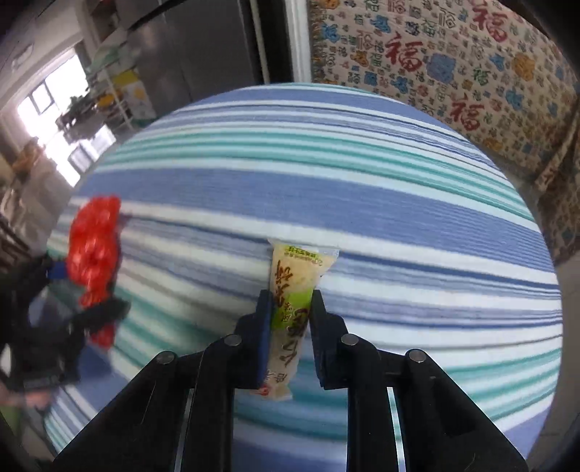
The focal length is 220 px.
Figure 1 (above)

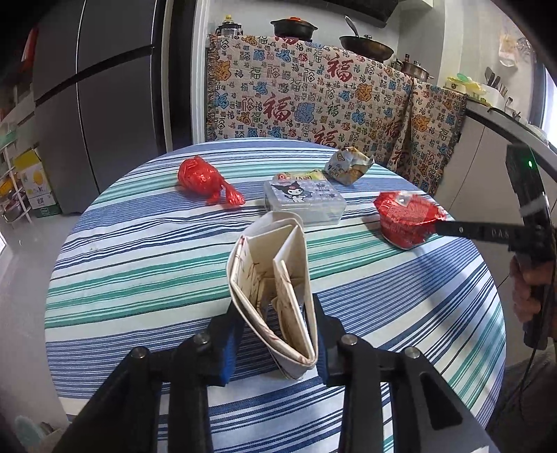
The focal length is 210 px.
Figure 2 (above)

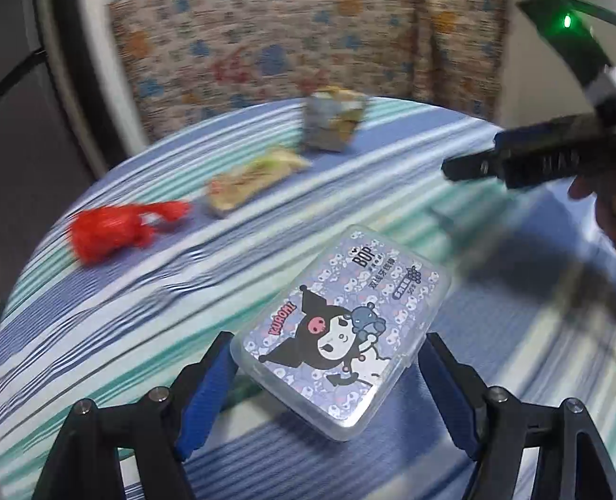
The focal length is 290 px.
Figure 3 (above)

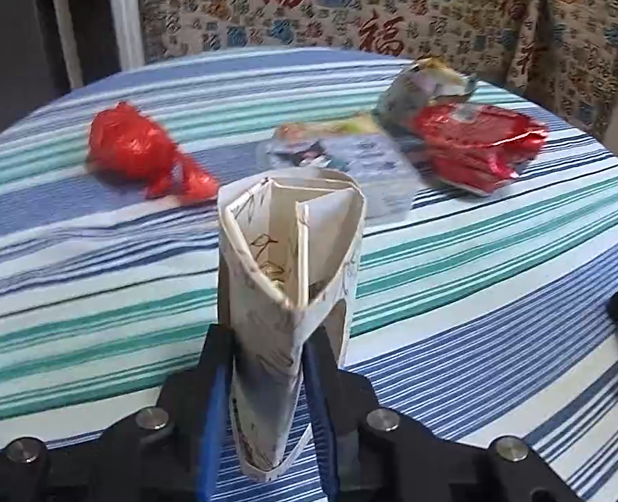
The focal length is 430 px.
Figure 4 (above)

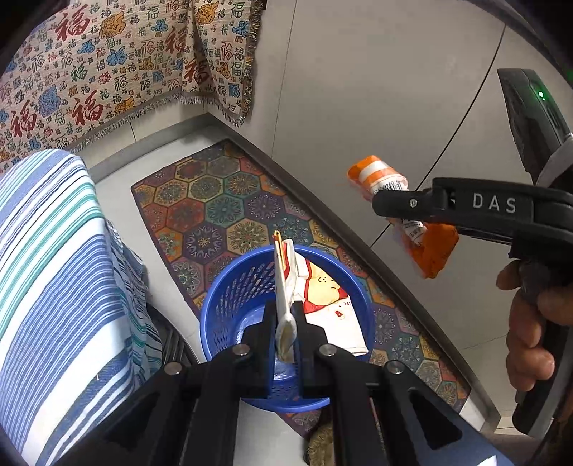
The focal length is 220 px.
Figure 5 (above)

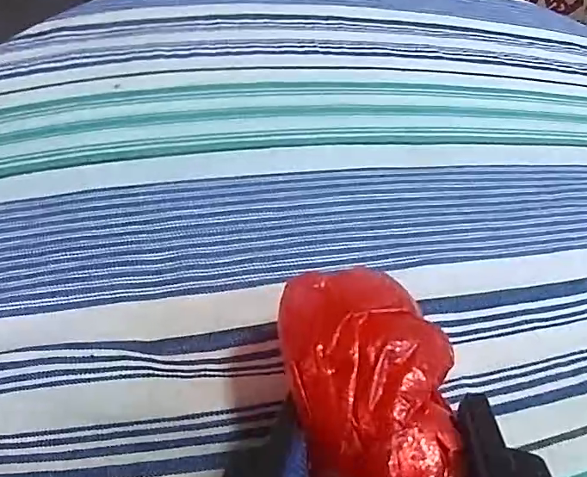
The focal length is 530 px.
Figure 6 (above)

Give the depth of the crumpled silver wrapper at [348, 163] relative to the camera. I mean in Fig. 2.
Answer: 308 mm.
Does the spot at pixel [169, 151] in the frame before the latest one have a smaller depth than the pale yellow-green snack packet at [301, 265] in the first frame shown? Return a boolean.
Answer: False
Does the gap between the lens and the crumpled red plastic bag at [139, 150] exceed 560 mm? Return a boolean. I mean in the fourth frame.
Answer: False
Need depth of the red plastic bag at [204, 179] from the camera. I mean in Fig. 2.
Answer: 236 mm.
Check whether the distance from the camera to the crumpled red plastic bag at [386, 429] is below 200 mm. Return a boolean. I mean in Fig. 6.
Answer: True
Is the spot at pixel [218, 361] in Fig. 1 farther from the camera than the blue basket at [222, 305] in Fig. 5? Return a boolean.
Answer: False
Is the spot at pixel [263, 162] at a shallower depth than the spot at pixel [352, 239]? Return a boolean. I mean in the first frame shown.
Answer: False
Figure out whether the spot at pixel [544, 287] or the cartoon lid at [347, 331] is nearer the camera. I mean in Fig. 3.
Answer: The cartoon lid at [347, 331].
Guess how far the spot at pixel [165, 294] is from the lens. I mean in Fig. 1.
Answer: 145 mm.
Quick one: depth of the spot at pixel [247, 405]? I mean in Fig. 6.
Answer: 143 mm.
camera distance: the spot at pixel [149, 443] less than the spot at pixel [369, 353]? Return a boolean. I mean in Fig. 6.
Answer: False
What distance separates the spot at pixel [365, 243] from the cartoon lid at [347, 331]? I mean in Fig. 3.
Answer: 44 mm.
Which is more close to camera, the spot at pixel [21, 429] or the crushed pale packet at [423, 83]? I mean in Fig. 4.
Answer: The spot at pixel [21, 429].
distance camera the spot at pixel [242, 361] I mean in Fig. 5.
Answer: 72 mm.
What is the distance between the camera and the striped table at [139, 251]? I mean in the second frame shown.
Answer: 179 mm.
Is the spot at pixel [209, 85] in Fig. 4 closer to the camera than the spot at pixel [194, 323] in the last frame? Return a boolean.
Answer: False
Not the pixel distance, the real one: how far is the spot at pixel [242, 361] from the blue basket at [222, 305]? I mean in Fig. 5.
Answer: 286 mm.
